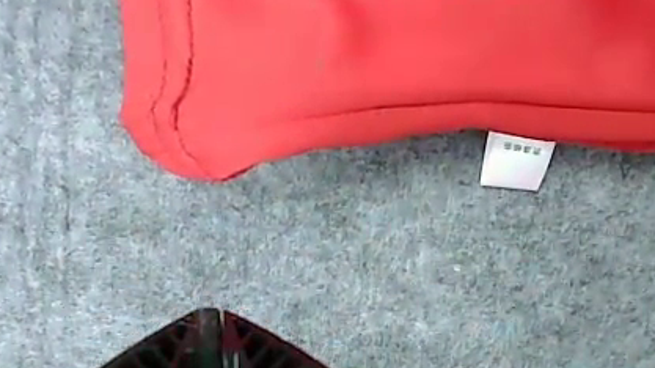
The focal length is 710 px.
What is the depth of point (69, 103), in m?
0.18
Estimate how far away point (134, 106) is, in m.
0.17
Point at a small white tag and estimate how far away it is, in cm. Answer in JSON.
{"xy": [517, 159], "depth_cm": 18.1}
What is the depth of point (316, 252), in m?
0.19
